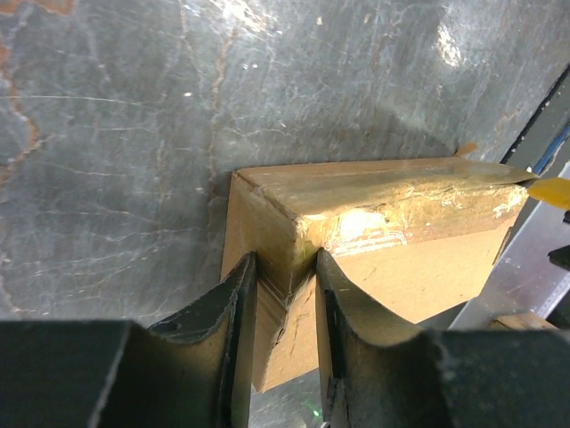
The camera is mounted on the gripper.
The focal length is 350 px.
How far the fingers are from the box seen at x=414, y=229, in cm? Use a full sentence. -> The distance from the fingertips to the box is 6.6 centimetres.
